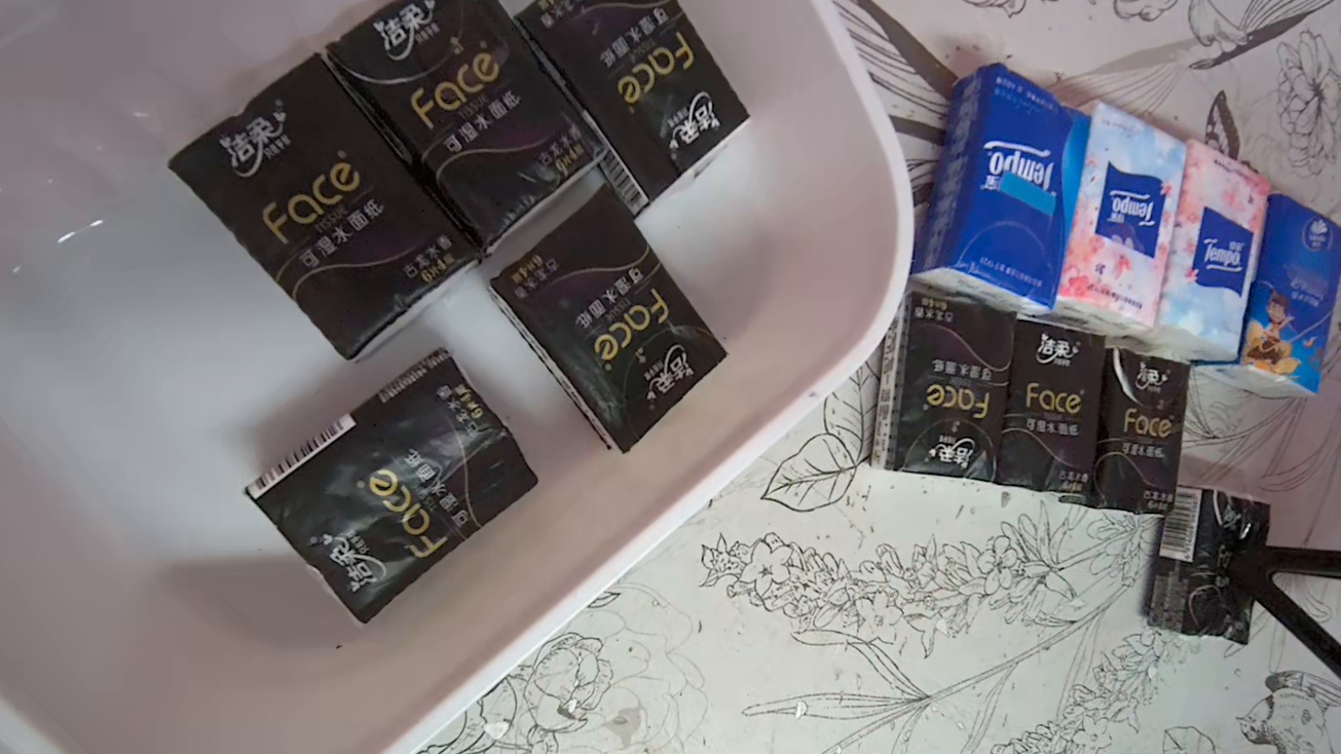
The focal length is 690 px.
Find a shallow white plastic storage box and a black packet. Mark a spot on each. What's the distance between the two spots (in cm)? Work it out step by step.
Shallow white plastic storage box: at (44, 368), depth ≈ 18.6 cm
Black packet: at (298, 176), depth ≈ 18.3 cm
Difference across the image ≈ 8.5 cm
Depth difference = 18.6 − 18.3 = 0.3 cm
Straight-line distance = √(difference across the image² + depth difference²) = √(8.5² + 0.3²) = 8.5 cm
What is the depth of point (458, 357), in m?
0.219
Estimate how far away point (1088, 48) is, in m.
0.295
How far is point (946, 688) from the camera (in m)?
0.289
